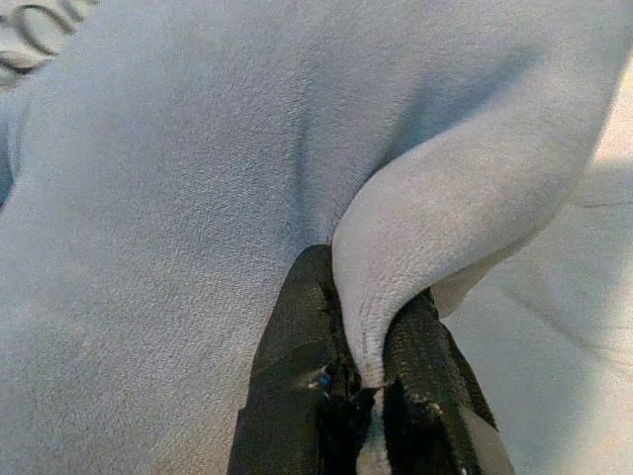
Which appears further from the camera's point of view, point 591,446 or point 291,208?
point 591,446

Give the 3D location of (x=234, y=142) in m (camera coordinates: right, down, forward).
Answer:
(-0.020, -0.022, 0.095)

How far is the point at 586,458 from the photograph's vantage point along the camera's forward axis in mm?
193

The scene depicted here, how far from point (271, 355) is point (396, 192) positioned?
39mm

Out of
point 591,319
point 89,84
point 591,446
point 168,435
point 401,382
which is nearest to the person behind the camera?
point 401,382

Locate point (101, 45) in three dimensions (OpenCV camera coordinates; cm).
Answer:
(-5.8, -5.1, 10.7)

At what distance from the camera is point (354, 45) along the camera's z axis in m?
0.09

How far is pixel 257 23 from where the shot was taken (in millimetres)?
94

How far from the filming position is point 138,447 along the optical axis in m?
0.08

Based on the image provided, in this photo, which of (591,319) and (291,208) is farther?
(591,319)

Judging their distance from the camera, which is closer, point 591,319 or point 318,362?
point 318,362

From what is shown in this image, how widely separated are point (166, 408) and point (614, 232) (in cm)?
30.3

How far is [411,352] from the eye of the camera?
6.2 centimetres

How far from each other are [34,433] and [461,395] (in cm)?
8.0

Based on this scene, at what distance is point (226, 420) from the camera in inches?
3.26

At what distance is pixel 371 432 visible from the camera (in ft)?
0.21

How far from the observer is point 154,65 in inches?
3.88

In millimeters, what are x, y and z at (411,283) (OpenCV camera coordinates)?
(16, 8, 68)

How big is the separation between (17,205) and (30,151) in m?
0.01

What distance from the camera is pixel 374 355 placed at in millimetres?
64

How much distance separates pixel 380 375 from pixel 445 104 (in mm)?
62

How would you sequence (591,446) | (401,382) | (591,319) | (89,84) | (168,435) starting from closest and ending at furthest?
(401,382) < (168,435) < (89,84) < (591,446) < (591,319)

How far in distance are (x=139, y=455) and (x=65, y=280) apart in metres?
0.04
